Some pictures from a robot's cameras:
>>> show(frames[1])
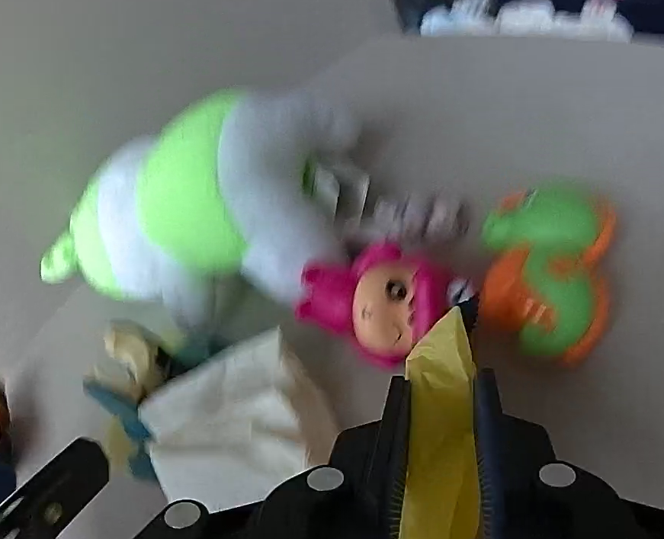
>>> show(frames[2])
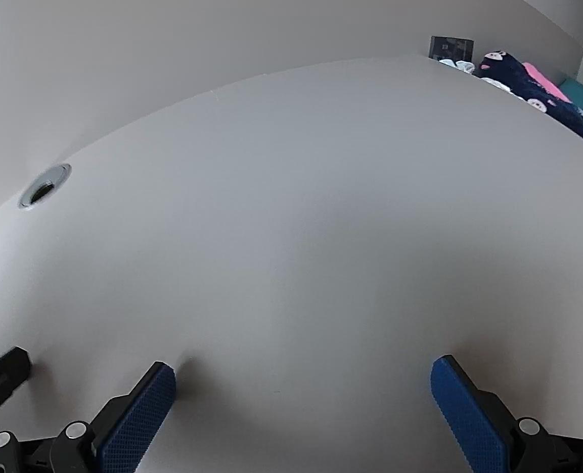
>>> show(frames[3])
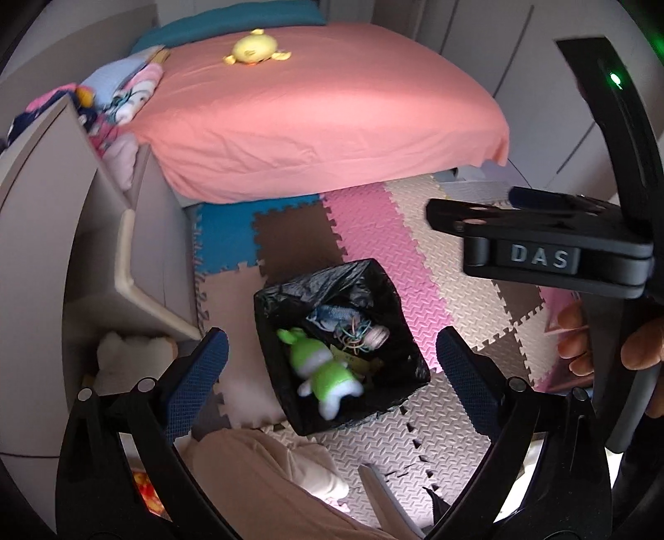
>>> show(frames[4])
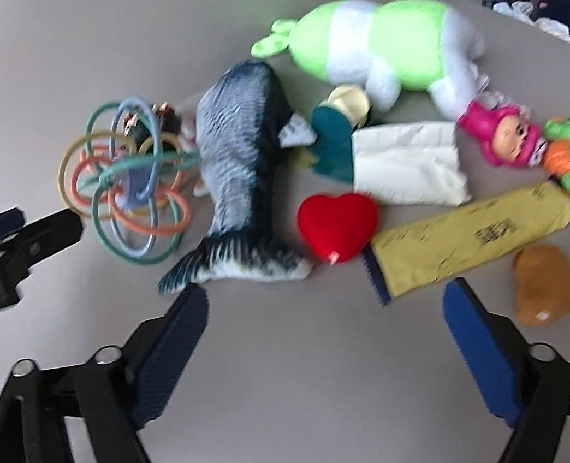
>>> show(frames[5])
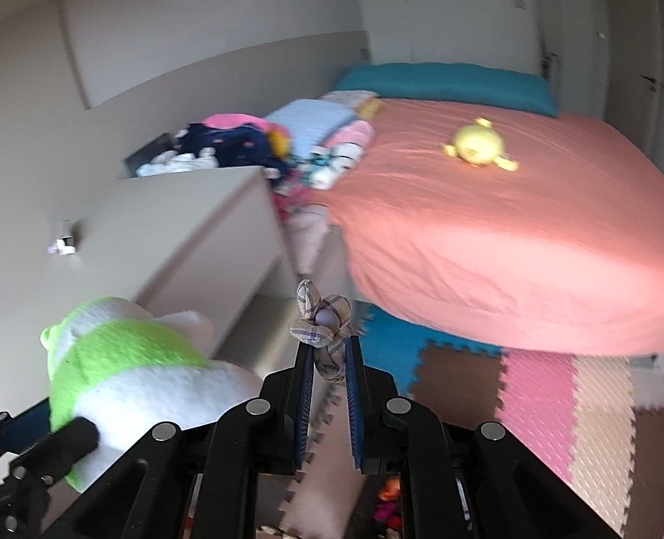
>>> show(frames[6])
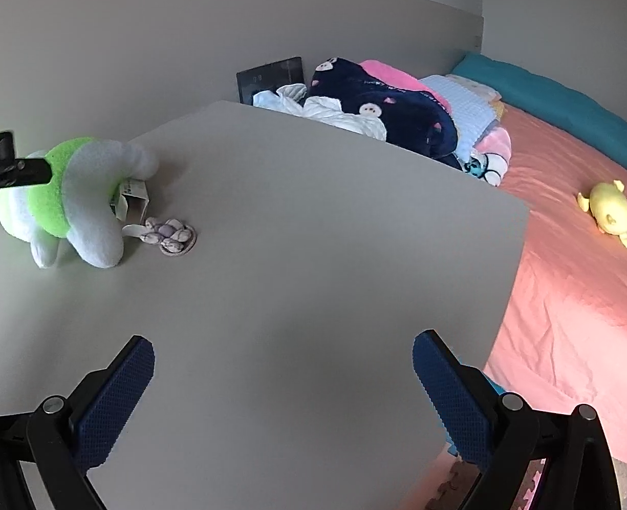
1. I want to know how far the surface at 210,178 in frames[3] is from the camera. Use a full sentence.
The camera is separated from the surface at 210,178 in frames[3] by 28.9 in.
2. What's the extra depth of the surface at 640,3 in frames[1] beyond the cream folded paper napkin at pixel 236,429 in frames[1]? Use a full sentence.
The surface at 640,3 in frames[1] sits deeper in the scene than the cream folded paper napkin at pixel 236,429 in frames[1], by 8.8 in.
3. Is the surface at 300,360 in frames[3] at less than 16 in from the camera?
nope
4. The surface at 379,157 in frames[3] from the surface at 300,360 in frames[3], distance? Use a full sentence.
Measured point to point, the surface at 379,157 in frames[3] and the surface at 300,360 in frames[3] are 29.9 in apart.
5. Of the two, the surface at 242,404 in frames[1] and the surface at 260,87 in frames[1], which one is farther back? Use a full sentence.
Between the surface at 260,87 in frames[1] and the surface at 242,404 in frames[1], the one that lies farther from the camera is the surface at 260,87 in frames[1].
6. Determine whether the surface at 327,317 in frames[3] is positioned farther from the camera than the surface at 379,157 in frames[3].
nope
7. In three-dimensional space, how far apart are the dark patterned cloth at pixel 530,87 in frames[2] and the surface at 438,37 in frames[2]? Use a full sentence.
The Euclidean distance from the dark patterned cloth at pixel 530,87 in frames[2] to the surface at 438,37 in frames[2] measures 8.8 in.
